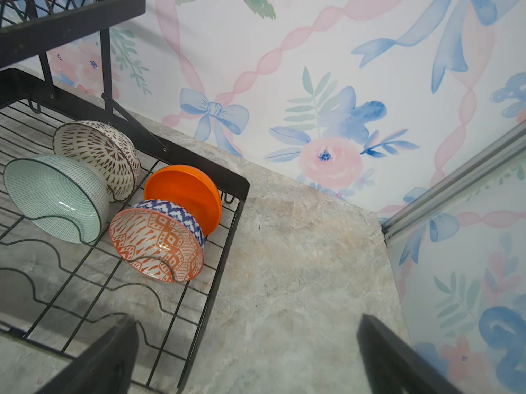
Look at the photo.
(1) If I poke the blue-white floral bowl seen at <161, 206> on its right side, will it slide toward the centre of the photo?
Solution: No.
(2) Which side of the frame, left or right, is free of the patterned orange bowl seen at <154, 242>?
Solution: Right.
